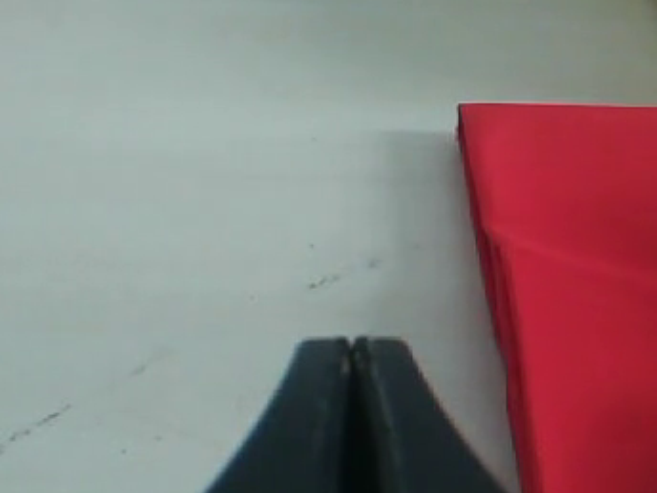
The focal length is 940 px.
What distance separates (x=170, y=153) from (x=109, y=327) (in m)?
0.12

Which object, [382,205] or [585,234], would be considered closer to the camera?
[585,234]

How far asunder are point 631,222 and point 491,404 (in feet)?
0.36

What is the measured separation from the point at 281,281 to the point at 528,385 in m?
0.11

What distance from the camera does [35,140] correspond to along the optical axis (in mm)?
460

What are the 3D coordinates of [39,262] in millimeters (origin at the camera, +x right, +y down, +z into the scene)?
(-119, 6, 394)

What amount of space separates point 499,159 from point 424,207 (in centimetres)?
4.0

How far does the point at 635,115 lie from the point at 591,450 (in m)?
0.19

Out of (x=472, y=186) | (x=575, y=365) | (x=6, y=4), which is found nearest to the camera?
(x=575, y=365)

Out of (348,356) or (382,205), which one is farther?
(382,205)

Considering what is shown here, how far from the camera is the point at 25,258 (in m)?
0.40

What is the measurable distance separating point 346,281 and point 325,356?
276 millimetres

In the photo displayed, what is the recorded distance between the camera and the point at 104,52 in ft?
1.73

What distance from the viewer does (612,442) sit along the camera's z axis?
31.2cm

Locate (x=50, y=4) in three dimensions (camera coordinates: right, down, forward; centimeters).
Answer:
(-17.0, -14.8, 57.0)

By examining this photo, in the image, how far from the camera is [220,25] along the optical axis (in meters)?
0.55

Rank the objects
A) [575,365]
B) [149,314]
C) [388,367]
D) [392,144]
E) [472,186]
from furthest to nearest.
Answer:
[392,144] → [472,186] → [149,314] → [575,365] → [388,367]

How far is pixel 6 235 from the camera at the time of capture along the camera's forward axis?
40.6cm

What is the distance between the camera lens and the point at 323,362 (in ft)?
0.36

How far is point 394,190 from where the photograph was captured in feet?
1.42

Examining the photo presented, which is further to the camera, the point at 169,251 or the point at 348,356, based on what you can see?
the point at 169,251

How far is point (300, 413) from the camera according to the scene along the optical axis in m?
0.10

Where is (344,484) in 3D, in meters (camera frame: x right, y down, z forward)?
(0.002, 0.023, 0.097)
